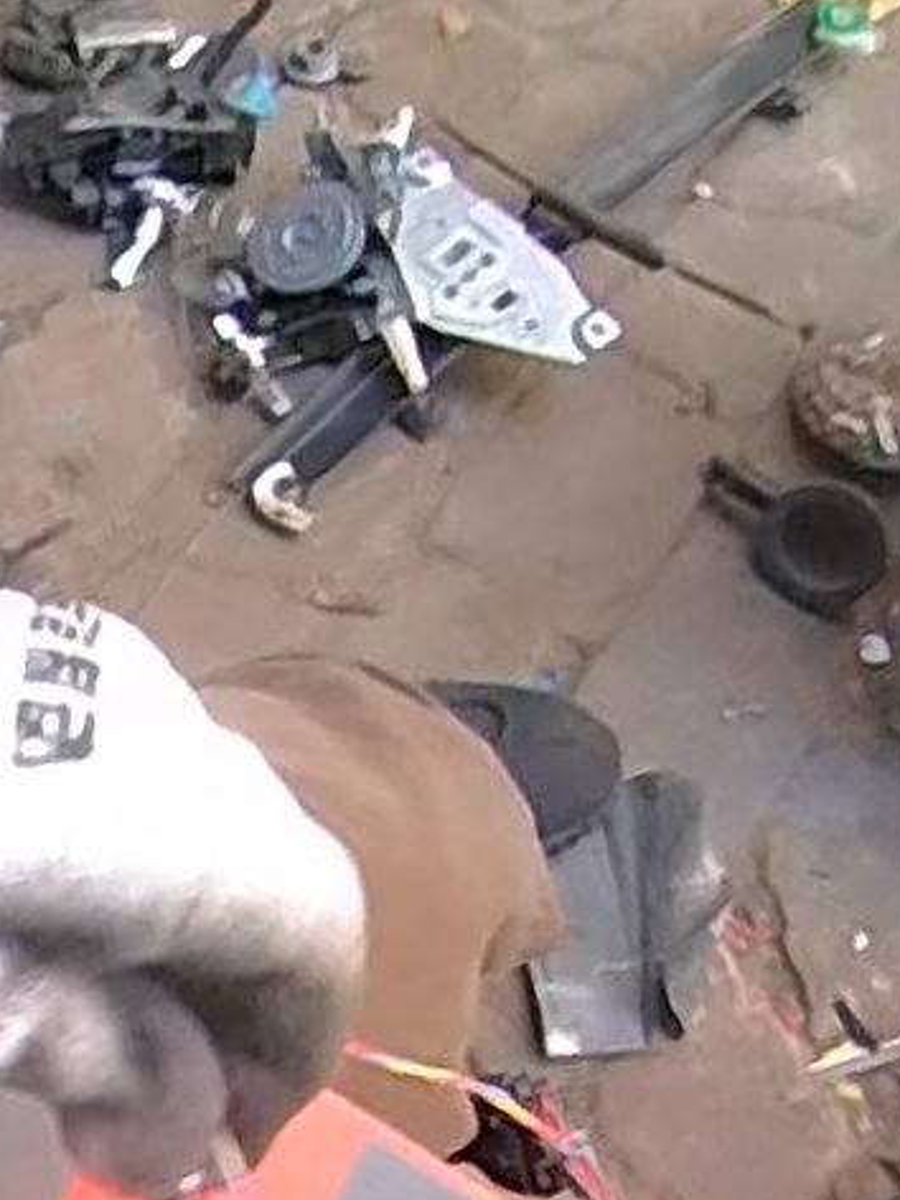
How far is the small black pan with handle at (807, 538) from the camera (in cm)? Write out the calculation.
Endpoints: (706, 503), (876, 504)
Real size: about 9.0 cm
Apparent size = sqrt((876 - 706)^2 + (504 - 503)^2) = 170 px
Focal length: about 1790 px
Distance = focal length * real size / apparent size = 1790 * 9.0 / 170 = 94.8 cm
